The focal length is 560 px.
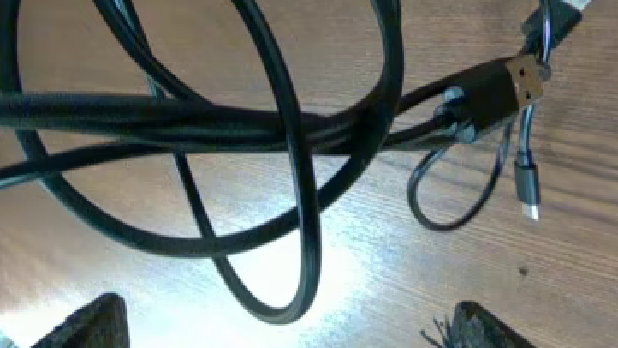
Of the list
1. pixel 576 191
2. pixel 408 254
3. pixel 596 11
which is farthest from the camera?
pixel 408 254

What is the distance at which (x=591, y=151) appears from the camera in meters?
0.24

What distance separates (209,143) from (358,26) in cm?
22.5

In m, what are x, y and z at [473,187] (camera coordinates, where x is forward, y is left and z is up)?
(0.280, -0.081, -0.006)

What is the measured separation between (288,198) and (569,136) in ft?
0.59

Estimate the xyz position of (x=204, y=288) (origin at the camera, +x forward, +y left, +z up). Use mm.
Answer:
(458, 85, -92)

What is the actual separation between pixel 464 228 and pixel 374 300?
82mm

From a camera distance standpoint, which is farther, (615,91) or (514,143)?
(514,143)

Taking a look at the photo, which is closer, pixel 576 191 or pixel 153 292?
pixel 576 191

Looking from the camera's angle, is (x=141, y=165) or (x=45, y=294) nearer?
(x=141, y=165)

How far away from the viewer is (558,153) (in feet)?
0.81

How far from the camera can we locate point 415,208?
0.30m

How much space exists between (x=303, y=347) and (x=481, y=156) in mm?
196

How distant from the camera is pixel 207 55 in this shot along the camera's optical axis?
1.270 feet

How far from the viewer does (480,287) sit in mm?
292

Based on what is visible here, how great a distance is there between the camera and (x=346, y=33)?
0.31 meters

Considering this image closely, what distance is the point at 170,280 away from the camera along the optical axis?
48.9 cm

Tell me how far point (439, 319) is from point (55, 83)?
17.40 inches

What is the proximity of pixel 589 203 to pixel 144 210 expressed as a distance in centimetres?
36.4

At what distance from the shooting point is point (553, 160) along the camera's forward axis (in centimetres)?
25.1

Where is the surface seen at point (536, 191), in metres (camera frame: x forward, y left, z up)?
(0.251, -0.101, -0.007)

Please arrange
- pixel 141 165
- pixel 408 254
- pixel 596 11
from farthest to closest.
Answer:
pixel 141 165
pixel 408 254
pixel 596 11

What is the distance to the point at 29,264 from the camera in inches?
27.91
